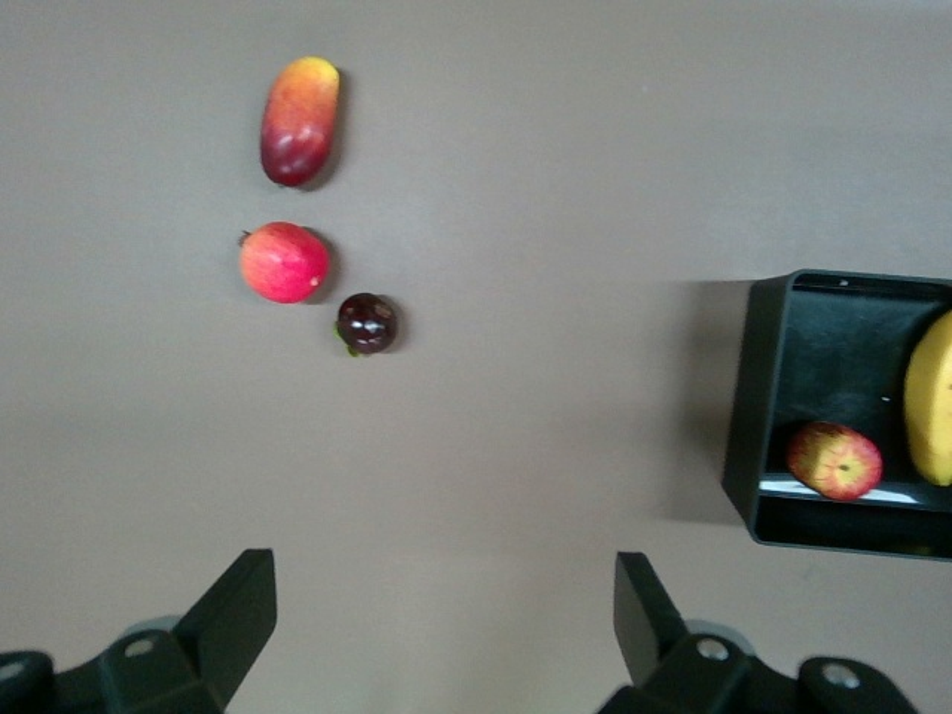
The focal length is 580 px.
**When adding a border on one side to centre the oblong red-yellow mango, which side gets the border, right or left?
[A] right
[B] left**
B

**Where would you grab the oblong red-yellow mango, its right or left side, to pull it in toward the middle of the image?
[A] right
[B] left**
A

